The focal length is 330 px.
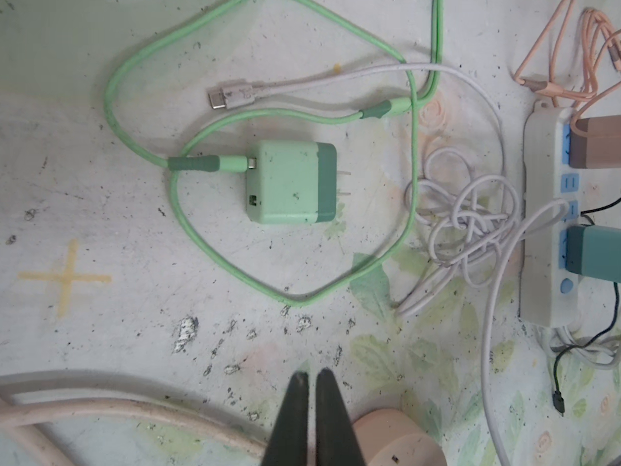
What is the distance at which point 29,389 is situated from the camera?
5.95 inches

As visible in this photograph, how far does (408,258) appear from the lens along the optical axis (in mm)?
253

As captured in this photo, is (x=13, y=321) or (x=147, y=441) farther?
(x=147, y=441)

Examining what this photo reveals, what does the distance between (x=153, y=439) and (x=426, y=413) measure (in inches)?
8.08

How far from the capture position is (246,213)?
0.616 ft

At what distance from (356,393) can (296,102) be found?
0.188 metres

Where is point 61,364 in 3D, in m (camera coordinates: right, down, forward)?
(-0.111, 0.054, 0.155)

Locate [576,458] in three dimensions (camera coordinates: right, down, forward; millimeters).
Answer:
(326, 255, 428)

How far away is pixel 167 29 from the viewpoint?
15.6cm

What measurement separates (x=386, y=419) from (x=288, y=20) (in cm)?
25.3

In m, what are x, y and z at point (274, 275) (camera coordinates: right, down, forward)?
(-0.021, 0.023, 0.201)

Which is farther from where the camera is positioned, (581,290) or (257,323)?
(581,290)

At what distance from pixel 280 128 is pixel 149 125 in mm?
69

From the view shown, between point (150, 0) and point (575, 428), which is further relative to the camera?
point (575, 428)

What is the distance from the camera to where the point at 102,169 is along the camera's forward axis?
0.152 meters

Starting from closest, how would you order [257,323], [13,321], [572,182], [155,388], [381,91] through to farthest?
[13,321] → [155,388] → [257,323] → [381,91] → [572,182]

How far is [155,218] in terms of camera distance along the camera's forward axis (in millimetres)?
166

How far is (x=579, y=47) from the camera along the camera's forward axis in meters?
0.345

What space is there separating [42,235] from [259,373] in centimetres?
12.8

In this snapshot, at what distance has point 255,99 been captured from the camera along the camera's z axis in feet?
0.583

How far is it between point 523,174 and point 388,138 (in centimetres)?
17.3

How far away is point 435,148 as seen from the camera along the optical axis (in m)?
0.255

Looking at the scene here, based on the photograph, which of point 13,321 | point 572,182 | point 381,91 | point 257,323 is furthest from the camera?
point 572,182
